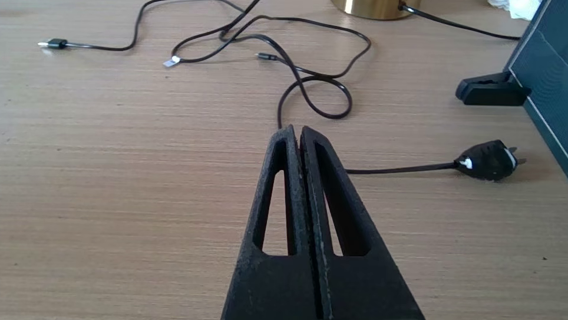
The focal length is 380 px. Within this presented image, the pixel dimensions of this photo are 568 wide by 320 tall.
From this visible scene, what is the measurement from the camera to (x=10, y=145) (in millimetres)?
316

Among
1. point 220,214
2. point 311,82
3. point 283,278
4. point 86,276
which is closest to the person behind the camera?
point 283,278

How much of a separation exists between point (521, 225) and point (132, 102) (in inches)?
13.61

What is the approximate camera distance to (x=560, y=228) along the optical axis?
0.952 feet

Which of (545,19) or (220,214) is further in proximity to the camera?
(545,19)

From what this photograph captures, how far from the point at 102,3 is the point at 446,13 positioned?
1.475 ft

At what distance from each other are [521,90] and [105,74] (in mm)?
417

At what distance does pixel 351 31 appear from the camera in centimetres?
45.4

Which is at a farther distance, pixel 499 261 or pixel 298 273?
pixel 499 261

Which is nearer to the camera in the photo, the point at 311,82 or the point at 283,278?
the point at 283,278

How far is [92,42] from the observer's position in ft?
1.388

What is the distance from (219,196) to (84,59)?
0.244m

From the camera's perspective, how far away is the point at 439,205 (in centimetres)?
29.8

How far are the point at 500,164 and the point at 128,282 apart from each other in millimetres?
292

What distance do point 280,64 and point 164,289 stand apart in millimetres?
259

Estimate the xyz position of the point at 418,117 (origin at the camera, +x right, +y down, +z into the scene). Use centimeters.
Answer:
(12.8, -4.1, 36.4)

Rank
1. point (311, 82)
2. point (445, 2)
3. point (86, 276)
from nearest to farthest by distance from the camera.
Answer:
point (86, 276), point (311, 82), point (445, 2)

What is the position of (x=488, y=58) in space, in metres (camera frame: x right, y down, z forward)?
(0.230, -0.114, 0.431)

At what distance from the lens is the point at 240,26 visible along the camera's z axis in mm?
458

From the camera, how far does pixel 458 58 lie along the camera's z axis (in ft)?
1.401

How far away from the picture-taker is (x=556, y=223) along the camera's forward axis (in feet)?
0.959

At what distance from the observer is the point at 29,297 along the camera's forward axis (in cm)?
23.2

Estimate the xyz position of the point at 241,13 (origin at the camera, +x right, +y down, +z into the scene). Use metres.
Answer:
(-0.053, -0.187, 0.477)
